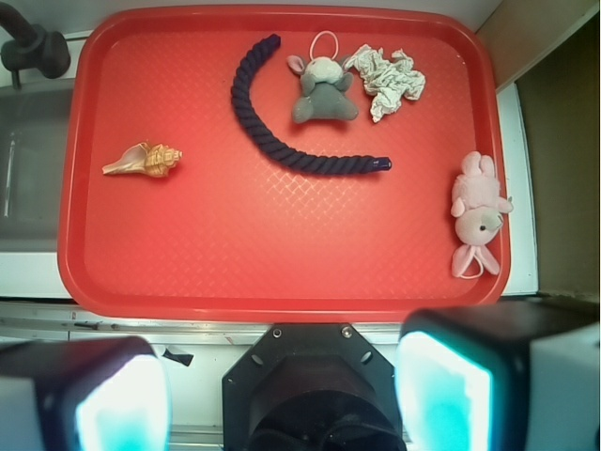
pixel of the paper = <387, 79>
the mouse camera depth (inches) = 10.6
